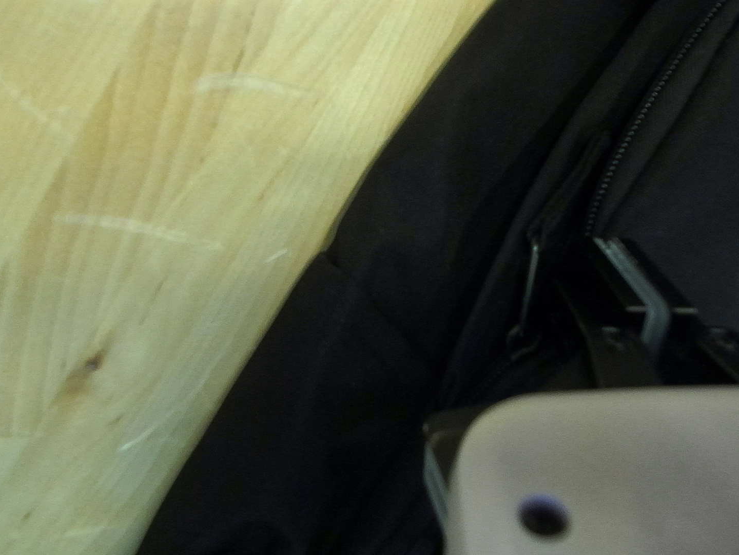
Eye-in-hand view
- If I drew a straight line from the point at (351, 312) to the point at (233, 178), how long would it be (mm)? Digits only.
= 60
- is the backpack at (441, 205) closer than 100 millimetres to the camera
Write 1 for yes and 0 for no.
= 0
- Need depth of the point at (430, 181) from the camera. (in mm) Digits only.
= 181
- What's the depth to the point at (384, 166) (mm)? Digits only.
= 185
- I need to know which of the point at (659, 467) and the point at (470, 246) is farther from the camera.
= point at (470, 246)
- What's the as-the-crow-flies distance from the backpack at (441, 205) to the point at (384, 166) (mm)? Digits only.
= 24
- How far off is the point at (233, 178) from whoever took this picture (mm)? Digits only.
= 157
